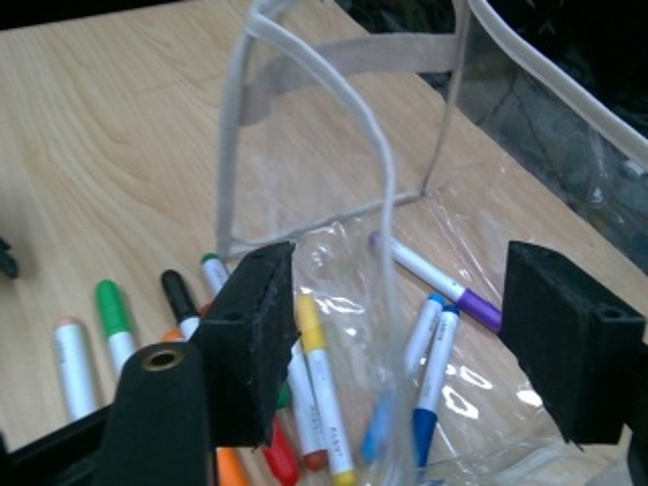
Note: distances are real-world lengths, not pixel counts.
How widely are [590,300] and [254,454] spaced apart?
0.26 metres

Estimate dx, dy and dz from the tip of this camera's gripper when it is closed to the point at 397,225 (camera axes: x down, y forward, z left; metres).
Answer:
(-0.022, 0.292, -0.050)

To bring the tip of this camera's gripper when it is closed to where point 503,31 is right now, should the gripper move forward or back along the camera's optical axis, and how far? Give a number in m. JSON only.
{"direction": "forward", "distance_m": 0.110}

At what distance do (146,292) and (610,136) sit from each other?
1.033 feet

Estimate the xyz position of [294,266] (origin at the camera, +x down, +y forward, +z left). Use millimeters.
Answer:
(19, 368, 23)

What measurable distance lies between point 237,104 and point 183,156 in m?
0.22

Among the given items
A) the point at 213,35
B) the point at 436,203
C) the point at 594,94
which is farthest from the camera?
the point at 594,94

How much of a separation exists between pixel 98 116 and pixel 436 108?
35.9 cm

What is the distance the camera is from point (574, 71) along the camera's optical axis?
180.4 centimetres

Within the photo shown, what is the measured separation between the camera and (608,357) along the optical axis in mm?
66

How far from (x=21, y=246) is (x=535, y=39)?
193.2cm

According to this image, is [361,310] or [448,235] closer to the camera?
[361,310]

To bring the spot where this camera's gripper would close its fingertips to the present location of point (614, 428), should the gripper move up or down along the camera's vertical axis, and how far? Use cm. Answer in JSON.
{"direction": "down", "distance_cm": 2.5}

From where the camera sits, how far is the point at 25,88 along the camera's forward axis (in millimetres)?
459

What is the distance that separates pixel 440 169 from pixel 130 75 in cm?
34.4

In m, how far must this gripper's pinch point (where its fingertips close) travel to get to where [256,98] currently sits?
0.15

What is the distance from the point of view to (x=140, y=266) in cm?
35.5

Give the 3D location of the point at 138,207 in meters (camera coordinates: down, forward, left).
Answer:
(-0.030, 0.388, 0.156)

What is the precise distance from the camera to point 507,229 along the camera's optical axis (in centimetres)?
41.2

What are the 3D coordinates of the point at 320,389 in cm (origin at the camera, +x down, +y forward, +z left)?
(9.8, 29.4, 0.2)

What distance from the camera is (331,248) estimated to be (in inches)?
14.99

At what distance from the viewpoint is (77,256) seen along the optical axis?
355 mm

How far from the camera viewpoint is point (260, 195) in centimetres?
40.7

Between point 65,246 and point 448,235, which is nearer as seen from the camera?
point 65,246

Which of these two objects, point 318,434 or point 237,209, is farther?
point 237,209

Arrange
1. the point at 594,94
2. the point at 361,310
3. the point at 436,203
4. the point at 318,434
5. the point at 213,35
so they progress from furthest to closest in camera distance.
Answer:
the point at 594,94
the point at 213,35
the point at 436,203
the point at 361,310
the point at 318,434

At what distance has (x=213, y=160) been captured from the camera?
42.7cm
